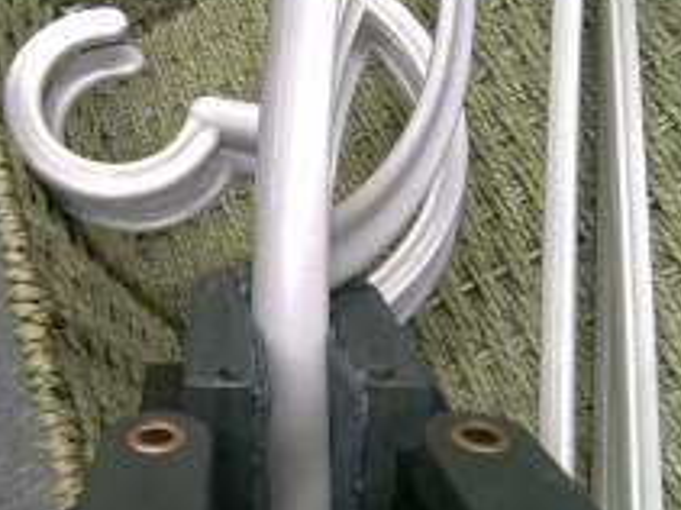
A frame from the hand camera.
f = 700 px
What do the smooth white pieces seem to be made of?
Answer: Shiny plastic
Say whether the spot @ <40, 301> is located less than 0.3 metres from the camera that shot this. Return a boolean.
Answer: True
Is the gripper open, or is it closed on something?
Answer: The gripper is closed on a white bar.
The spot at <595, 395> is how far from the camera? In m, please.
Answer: 0.227 metres.
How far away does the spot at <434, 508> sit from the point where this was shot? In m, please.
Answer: 0.071 metres.
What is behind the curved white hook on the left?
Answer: A green woven surface is behind the hook.
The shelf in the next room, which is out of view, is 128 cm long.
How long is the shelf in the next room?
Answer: The shelf in the next room is 128 cm long.
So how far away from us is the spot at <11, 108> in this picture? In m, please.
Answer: 0.181 metres.
